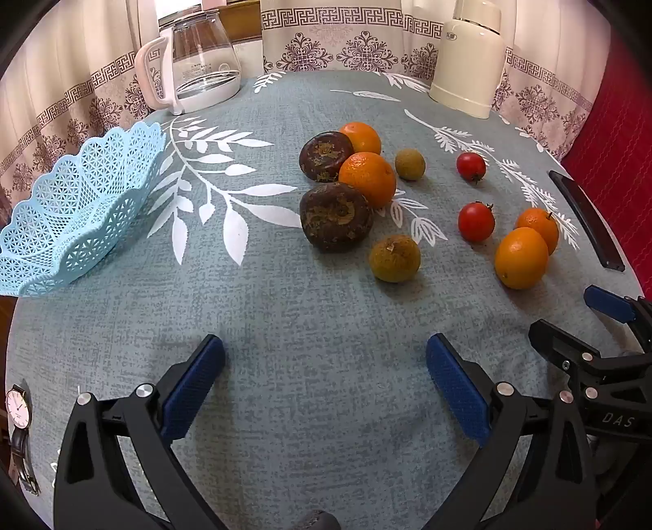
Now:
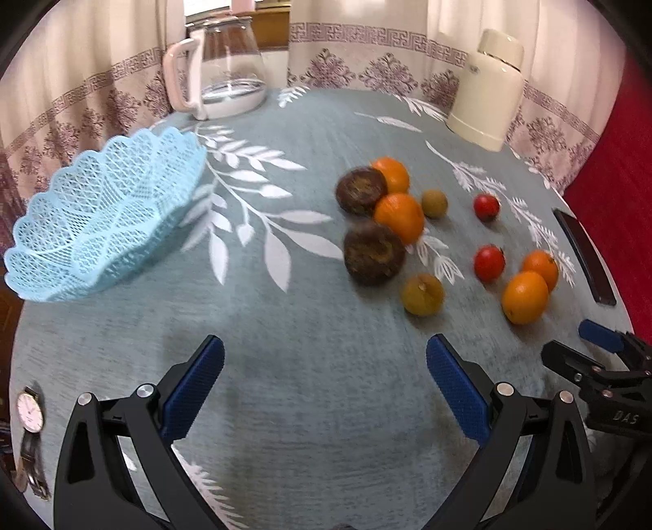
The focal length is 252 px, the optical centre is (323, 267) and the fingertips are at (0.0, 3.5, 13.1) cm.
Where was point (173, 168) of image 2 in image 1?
[143, 160]
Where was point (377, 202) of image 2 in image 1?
[341, 165]
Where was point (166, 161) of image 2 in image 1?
[137, 155]
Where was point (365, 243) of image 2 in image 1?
[322, 205]
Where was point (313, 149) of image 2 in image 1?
[283, 127]
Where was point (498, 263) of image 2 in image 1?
[487, 221]
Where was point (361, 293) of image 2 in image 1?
[323, 261]
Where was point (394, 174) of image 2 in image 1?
[363, 137]
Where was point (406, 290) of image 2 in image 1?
[374, 254]
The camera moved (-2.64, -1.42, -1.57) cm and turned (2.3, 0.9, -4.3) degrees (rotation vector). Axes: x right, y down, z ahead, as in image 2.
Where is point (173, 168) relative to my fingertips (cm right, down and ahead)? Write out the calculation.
Same point in image 1: (143, 160)
Lens distortion: too large to triangulate
Estimated depth ≈ 20.4 cm
Right of the camera ≈ -14.9 cm
Down from the camera ≈ -9.9 cm
Offset = (right, down, depth) - fingertips = (-14.9, -9.9, 20.4) - (0.0, 3.5, 13.1) = (-14.9, -13.4, 7.3) cm
Between the fingers? no
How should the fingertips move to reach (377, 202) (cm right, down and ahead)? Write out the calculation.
Same point in image 1: (341, 165)
Lens distortion: small
With the camera's turn undone = (341, 165) rotated by (-2.3, -0.9, 4.3) degrees = (344, 178)
Shift in x = 344 - 377 = -33 px
Pixels from centre = 344 - 323 = 21 px
Depth = (focal length * move right - pixels from centre * move ahead) / shift = (252 * (-2.64) - 21 * (-1.57)) / (-33) = (-665.28 - (-32.97)) / (-33) = -632.31 / (-33) = 19.2 cm
Right of the camera ≈ 4.3 cm
Down from the camera ≈ -5.1 cm
Offset = (right, down, depth) - fingertips = (4.3, -5.1, 19.2) - (0.0, 3.5, 13.1) = (4.3, -8.6, 6.1) cm
Between the fingers? no
